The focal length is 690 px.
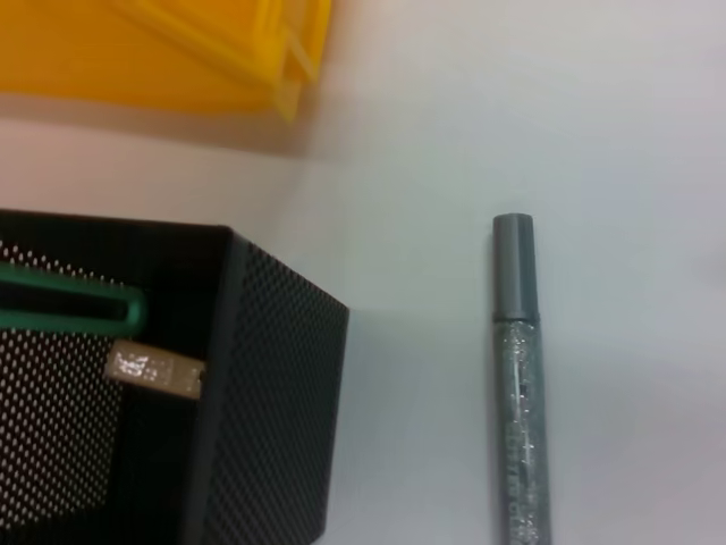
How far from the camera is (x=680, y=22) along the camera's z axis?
0.218m

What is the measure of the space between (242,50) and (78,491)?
5.48 inches

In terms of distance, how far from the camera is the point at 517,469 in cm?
19.6

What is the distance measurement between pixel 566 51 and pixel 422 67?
46 millimetres

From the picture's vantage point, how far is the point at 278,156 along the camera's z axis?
0.236 meters

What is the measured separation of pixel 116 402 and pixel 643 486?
0.530ft

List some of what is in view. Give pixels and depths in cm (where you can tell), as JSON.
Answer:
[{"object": "holder", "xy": [272, 397]}, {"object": "stick", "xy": [520, 376], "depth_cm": 20.0}]

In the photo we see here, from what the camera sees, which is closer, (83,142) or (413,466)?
(413,466)

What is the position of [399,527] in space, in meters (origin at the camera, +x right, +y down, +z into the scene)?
(0.013, 0.075, 0.206)

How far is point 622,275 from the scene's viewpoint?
207 mm

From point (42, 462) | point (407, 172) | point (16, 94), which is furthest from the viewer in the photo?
point (16, 94)

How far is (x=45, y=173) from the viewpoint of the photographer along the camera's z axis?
0.827 ft

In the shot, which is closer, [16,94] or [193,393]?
[193,393]

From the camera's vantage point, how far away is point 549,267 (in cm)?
21.2

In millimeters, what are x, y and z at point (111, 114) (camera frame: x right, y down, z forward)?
(-88, -58, 251)

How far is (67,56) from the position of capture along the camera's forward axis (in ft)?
0.675

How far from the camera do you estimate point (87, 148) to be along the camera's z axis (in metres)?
0.250
